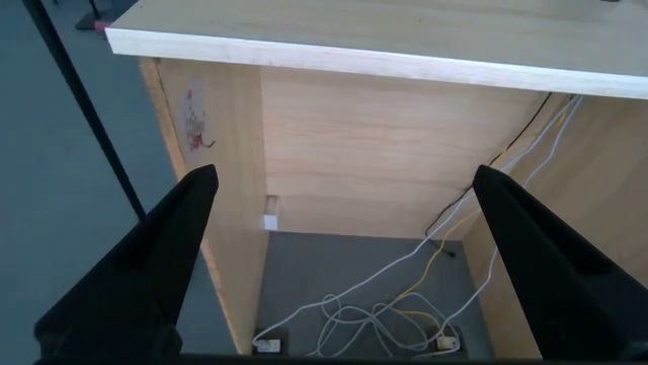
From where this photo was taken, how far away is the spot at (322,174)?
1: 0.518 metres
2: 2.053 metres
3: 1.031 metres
3
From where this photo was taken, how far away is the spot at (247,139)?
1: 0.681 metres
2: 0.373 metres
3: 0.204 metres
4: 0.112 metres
1
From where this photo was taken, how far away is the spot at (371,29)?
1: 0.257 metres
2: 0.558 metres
1
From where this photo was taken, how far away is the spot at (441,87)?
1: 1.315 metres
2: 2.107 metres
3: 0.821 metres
3
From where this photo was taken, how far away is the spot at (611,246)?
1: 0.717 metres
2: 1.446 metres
1
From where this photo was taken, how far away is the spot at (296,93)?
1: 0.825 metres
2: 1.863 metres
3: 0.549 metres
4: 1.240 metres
1
